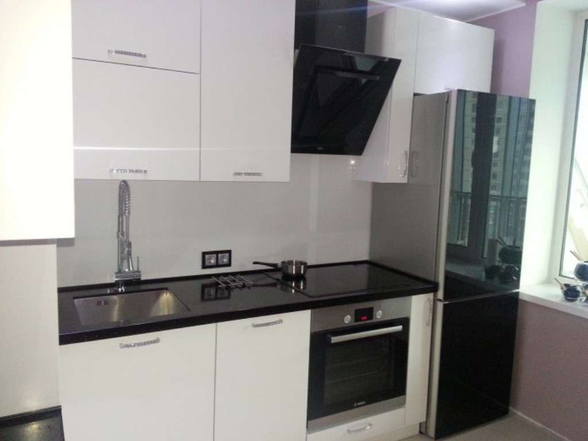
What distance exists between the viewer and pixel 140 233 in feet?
7.54

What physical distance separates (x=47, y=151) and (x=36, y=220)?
0.40 ft

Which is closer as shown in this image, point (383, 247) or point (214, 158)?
point (214, 158)

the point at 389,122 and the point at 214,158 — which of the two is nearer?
the point at 214,158

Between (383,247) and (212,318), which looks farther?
(383,247)

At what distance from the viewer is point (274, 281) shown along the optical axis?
2.46 metres

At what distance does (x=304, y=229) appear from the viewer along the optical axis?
277 cm

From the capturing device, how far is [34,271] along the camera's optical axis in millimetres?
1173

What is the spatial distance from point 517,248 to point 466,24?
1.30m

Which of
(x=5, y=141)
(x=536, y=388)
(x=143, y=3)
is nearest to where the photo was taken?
(x=5, y=141)

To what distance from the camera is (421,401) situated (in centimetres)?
254

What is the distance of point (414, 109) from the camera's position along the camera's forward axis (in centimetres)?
257

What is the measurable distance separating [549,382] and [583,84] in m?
1.75

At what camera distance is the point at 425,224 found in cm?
251

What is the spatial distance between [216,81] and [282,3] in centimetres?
49

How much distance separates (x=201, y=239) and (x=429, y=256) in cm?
121

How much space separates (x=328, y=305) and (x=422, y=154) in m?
0.98

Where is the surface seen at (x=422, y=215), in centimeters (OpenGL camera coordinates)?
(69, 3, -253)

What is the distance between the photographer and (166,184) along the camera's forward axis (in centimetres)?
233

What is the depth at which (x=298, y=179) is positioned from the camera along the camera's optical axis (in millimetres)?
2705

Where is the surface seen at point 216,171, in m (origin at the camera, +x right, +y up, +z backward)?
(-0.34, 0.22, -2.10)

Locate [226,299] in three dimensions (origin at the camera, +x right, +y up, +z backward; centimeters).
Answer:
(-30, -35, -211)

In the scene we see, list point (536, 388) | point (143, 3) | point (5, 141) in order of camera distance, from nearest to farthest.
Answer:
point (5, 141) → point (143, 3) → point (536, 388)
